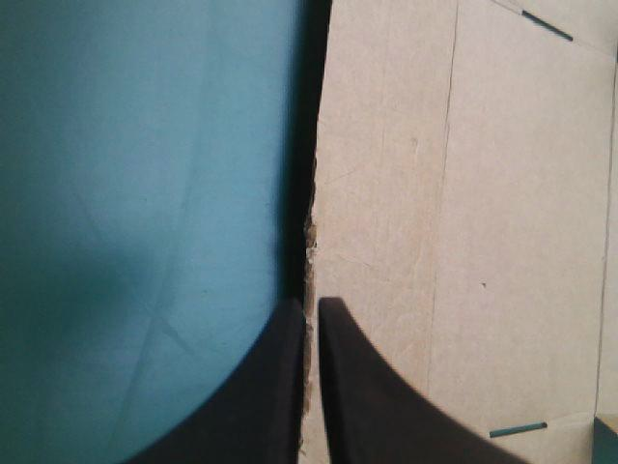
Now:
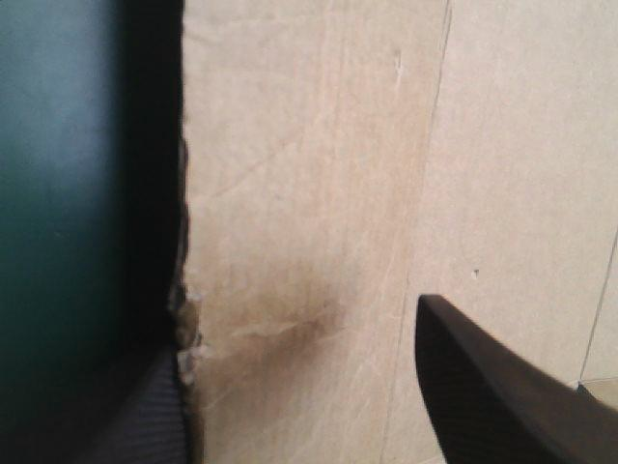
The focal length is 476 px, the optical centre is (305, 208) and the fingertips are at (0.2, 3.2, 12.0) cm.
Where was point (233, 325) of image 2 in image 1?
[330, 246]
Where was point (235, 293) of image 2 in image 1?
[331, 231]
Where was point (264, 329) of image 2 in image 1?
[344, 256]
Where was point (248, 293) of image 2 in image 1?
[337, 233]
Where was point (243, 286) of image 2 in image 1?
[335, 228]
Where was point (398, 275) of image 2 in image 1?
[426, 268]
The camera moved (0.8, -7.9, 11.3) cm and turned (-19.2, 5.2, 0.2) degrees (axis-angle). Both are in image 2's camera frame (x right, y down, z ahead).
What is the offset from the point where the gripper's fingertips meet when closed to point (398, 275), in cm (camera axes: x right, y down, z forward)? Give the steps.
Match in image 1: (426, 268)
Lens distortion: small
Corrected for the turn = (426, 268) rotated by (19.2, -5.2, -0.2) degrees = (382, 107)
Disparity in y = 107 − 275 = -168 px
Pixels from centre = 107 − 208 = -101 px
Depth = (focal length × move down − pixels from centre × move ahead) / disparity = (476 × (-7.9) − (-101) × 11.3) / (-168) = (-3760.4 − (-1141.3)) / (-168) = -2619.1 / (-168) = 15.6 cm
Right of the camera = (x − centre x) × depth / focal length = (398 − 305) × 15.6 / 476 = 3.0 cm
Down from the camera = (y − centre y) × depth / focal length = (275 − 208) × 15.6 / 476 = 2.2 cm
From the fingertips = (right, down, depth) − fingertips = (3.0, 2.2, 15.6) − (0.2, 3.2, 12.0) = (2.8, -1.0, 3.6) cm
Between the fingers? no
